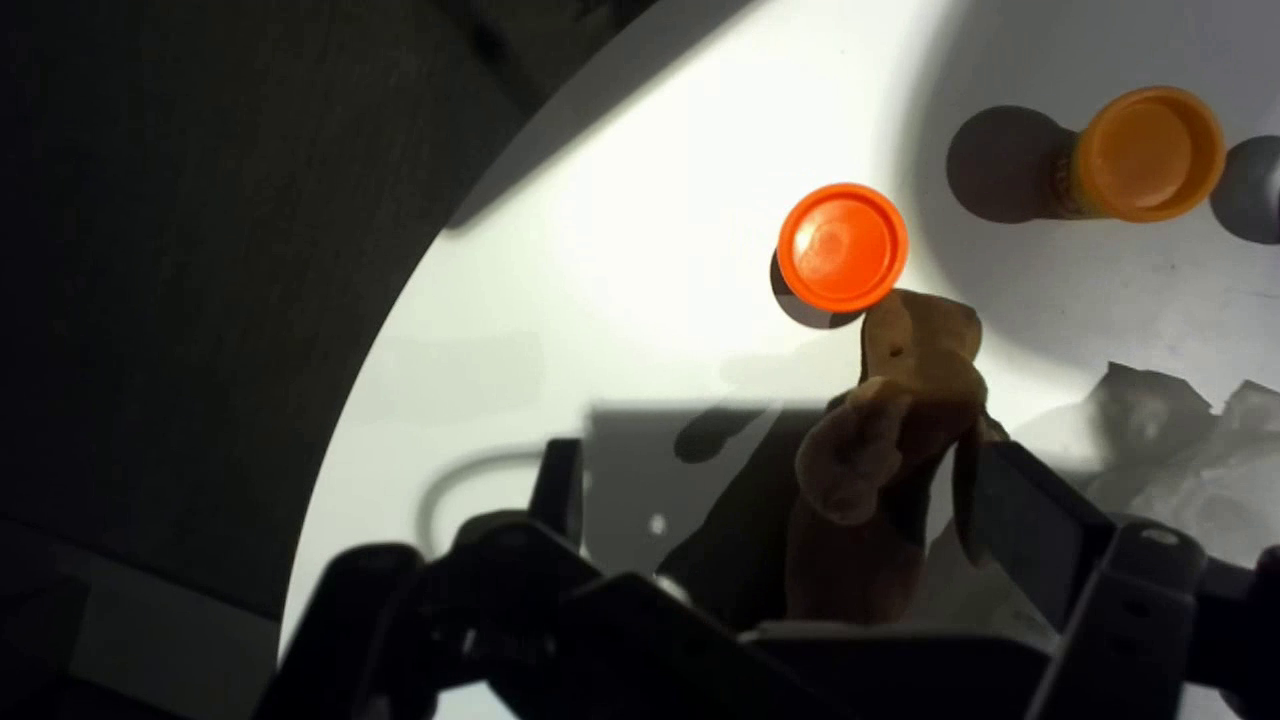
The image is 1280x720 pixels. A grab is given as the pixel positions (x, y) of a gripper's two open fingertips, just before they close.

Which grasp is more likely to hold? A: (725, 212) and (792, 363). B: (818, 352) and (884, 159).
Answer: B

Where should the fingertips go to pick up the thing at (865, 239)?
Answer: [[794, 176], [869, 327]]

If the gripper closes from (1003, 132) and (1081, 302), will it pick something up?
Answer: No

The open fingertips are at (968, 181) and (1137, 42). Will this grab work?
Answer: No

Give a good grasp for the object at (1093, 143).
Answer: [[1091, 82], [1146, 249]]

